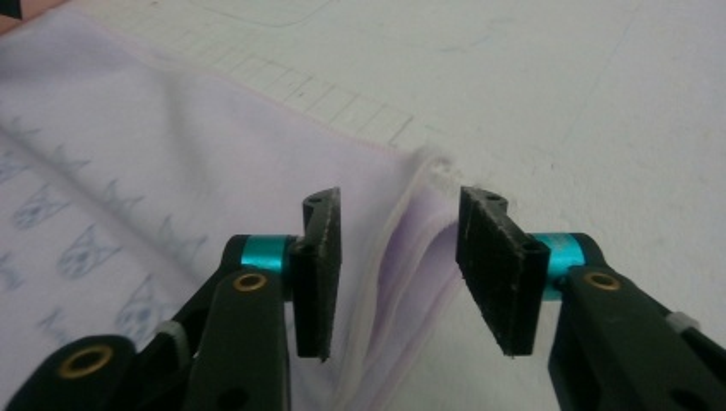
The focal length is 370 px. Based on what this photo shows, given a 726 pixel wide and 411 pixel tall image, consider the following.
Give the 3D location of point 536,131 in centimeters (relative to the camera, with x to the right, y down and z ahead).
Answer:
(9.0, -3.8, 19.1)

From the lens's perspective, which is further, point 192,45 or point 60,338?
point 192,45

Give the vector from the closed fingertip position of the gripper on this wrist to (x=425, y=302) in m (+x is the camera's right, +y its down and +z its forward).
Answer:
(0.016, 0.032, 0.034)

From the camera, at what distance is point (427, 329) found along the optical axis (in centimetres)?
14.0

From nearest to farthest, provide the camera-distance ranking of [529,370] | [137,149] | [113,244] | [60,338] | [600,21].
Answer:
[529,370] < [60,338] < [113,244] < [137,149] < [600,21]

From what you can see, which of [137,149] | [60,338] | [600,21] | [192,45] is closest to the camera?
[60,338]

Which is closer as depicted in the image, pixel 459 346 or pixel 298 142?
pixel 459 346

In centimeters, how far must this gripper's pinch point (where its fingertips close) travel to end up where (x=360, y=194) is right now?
5.7

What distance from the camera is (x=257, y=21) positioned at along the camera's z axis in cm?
29.5

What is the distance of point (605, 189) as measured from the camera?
0.546ft

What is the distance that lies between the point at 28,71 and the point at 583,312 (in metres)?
0.40

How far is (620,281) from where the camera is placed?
0.07 metres

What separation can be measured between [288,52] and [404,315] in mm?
204

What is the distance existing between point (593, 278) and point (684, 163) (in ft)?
0.49

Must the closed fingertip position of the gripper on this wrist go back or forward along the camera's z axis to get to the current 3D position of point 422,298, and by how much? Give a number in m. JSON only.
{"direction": "forward", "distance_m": 0.034}

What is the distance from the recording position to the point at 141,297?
6.38 inches

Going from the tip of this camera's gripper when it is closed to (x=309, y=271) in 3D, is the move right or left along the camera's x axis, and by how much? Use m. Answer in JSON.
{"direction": "left", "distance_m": 0.019}

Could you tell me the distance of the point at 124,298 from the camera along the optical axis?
0.16m

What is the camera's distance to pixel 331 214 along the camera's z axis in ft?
0.29

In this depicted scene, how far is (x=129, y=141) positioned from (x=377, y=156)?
0.15m

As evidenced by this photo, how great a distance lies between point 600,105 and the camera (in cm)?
19.6

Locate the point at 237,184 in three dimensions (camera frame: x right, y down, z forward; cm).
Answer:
(-6.2, -1.0, 18.5)

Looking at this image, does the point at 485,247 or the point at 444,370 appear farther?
the point at 444,370

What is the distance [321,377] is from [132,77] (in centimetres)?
25.5

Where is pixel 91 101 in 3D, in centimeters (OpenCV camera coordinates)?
(-18.6, -7.1, 25.4)

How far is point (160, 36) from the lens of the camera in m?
0.30

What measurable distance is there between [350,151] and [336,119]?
3.9 cm
